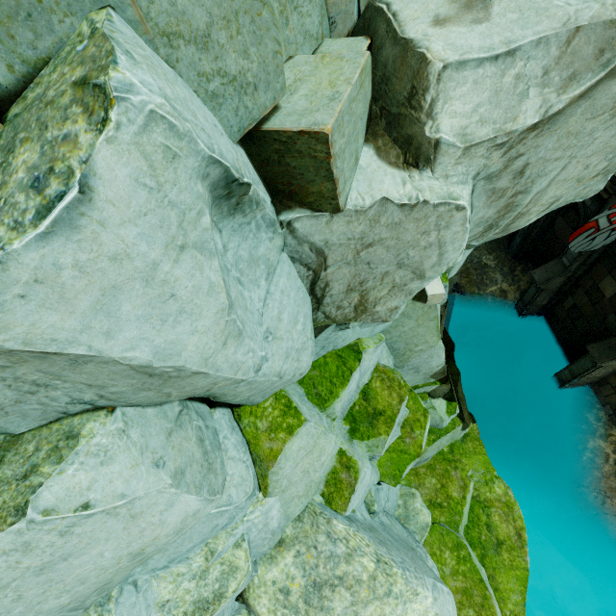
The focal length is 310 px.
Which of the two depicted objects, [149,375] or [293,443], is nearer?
[149,375]

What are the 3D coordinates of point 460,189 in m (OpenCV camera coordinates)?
(1.24, -0.97, 2.51)

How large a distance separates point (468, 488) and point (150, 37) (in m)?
11.5

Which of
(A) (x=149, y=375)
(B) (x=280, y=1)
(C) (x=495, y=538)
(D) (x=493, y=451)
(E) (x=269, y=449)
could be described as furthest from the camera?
(D) (x=493, y=451)

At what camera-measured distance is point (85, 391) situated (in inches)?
65.9

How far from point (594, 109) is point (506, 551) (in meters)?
10.9

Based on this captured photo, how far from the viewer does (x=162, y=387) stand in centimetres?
182

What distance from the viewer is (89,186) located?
100 cm

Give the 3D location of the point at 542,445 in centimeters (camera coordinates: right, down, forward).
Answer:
(907, 531, 1192)

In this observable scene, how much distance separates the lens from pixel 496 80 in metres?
2.18

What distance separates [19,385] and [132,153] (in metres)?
1.23

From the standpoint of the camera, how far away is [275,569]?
461cm

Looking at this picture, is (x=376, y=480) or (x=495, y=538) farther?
(x=495, y=538)

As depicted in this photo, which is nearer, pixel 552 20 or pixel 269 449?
pixel 552 20

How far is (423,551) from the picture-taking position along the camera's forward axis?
7.26m

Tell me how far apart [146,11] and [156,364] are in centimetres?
157

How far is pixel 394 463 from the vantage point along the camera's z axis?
6691mm

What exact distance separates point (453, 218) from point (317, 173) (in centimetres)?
124

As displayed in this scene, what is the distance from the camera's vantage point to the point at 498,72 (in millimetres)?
2162

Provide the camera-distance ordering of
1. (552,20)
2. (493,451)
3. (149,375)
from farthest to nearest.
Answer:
1. (493,451)
2. (552,20)
3. (149,375)

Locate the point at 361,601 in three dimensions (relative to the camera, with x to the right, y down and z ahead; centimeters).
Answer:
(75, 411, 432)

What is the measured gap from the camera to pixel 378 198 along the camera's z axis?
2545mm

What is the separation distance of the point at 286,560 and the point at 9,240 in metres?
5.53
